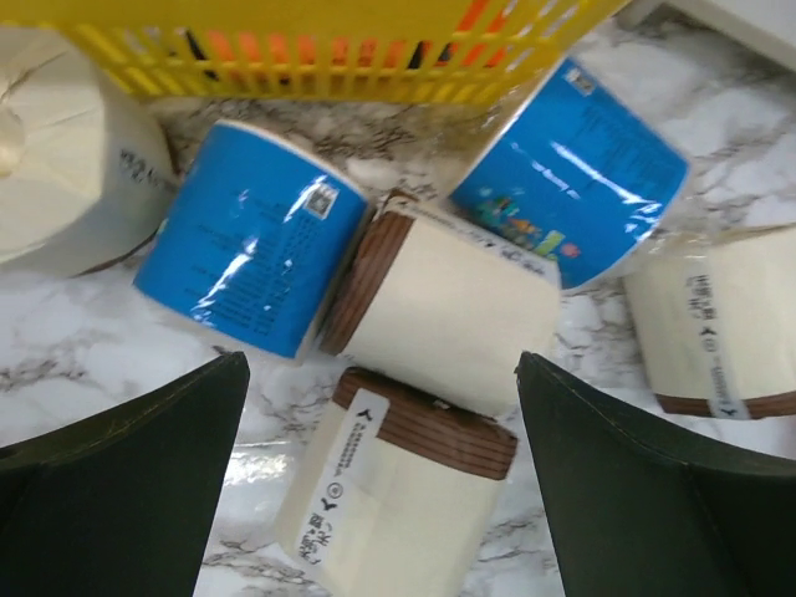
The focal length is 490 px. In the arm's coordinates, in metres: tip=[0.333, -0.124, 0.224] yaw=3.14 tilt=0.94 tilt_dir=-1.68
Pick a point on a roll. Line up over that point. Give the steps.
Roll: at (440, 305)
Where the gripper would land: (360, 351)
Offset right in the image ≈ 0.040 m
Offset up in the image ≈ 0.023 m
Image right, in the arm's axes = (cos(yaw), sin(yaw)) = (cos(3.14), sin(3.14)) = (-1.000, 0.002)
Image up, in the arm's axes = (-sin(yaw), cos(yaw)) = (-0.002, -1.000)
Move = offset right * image right + offset up * image up = 0.040 * (-1.000, 0.002) + 0.023 * (-0.002, -1.000) = (-0.040, -0.023) m
Goal = tip + move = (0.333, -0.124) + (-0.040, -0.023) = (0.293, -0.147) m
Length of the move = sqrt((-0.040)^2 + (-0.023)^2) = 0.046 m
Lined up to begin with (within 0.02 m)? 0.046 >= 0.02, so no
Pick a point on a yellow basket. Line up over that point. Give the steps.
Yellow basket: at (338, 56)
Where the gripper would land: (360, 351)
Offset right in the image ≈ -0.011 m
Offset up in the image ≈ 0.169 m
Image right, in the arm's axes = (cos(yaw), sin(yaw)) = (cos(3.14), sin(3.14)) = (-1.000, 0.002)
Image up, in the arm's axes = (-sin(yaw), cos(yaw)) = (-0.002, -1.000)
Move = offset right * image right + offset up * image up = -0.011 * (-1.000, 0.002) + 0.169 * (-0.002, -1.000) = (0.011, -0.169) m
Goal = tip + move = (0.333, -0.124) + (0.011, -0.169) = (0.344, -0.293) m
Length of the move = sqrt(0.011^2 + (-0.169)^2) = 0.169 m
Lined up to begin with (within 0.02 m)? 0.169 >= 0.02, so no
